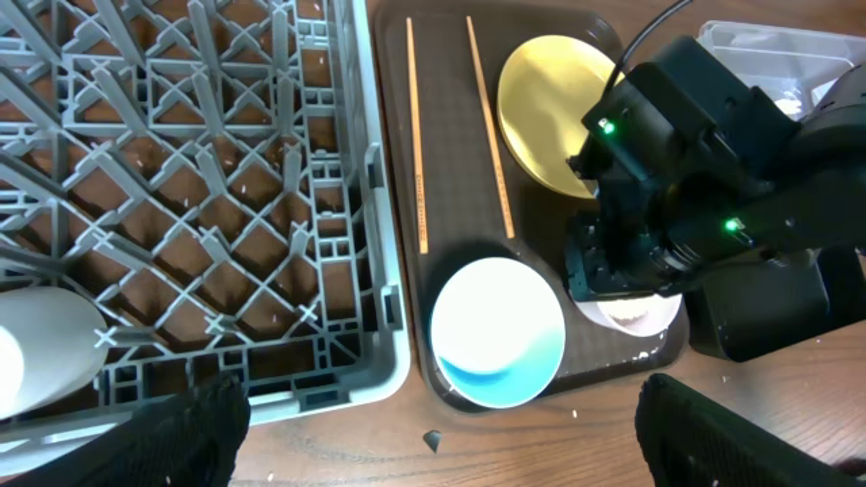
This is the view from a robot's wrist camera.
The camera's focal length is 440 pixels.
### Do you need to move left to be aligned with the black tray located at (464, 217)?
nope

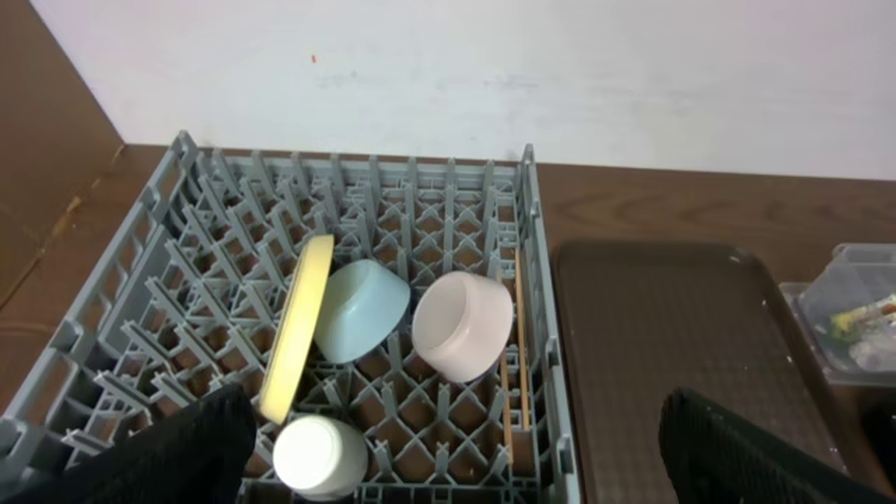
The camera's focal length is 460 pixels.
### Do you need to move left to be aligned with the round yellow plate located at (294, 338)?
yep

